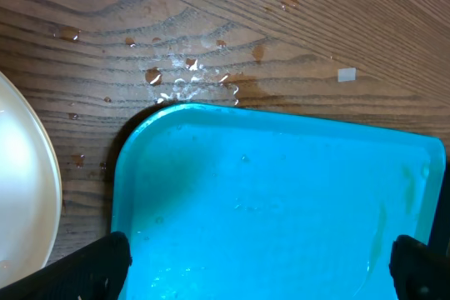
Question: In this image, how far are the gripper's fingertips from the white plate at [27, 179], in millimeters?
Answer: 134 mm, roughly.

